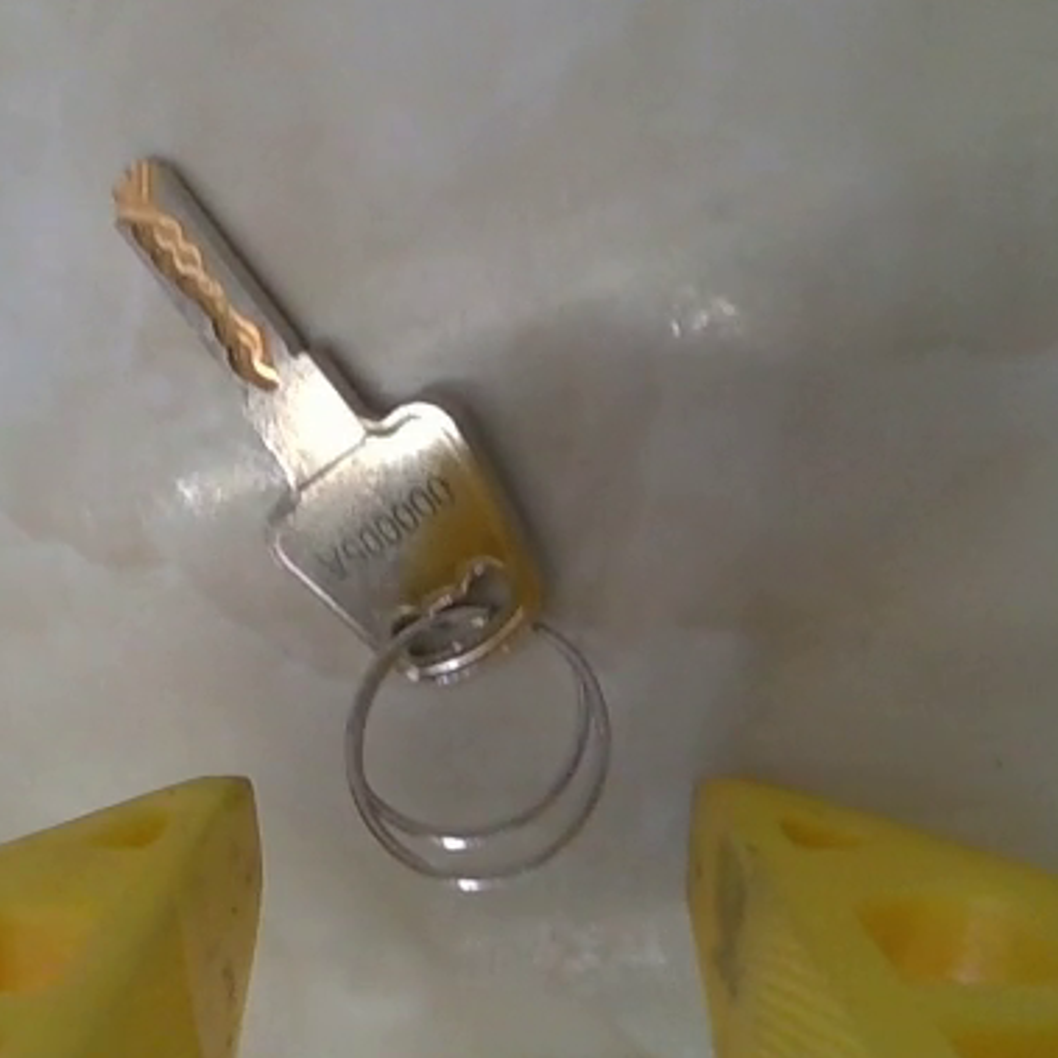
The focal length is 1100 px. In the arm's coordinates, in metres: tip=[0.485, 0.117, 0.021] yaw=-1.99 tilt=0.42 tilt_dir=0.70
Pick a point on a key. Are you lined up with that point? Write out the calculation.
Key: at (395, 523)
Going straight down, the gripper lands at: (509, 774)
Error right in the picture ≈ -0.011 m
Error up in the picture ≈ 0.024 m
Picture right, in the arm's axes = (cos(yaw), sin(yaw)) = (cos(-1.99), sin(-1.99)) = (-0.407, -0.913)
Picture up, in the arm's axes = (-sin(yaw), cos(yaw)) = (0.913, -0.407)
Move = error right × picture right + error up × picture up = -0.011 × (-0.407, -0.913) + 0.024 × (0.913, -0.407) = (0.026, 0.000) m
New position = tip + move = (0.485, 0.117) + (0.026, 0.000) = (0.511, 0.117) m
Distance to move = √(0.026² + 0.000²) = 0.026 m
Lined up (within 0.02 m)? 0.026 ≥ 0.02, so no
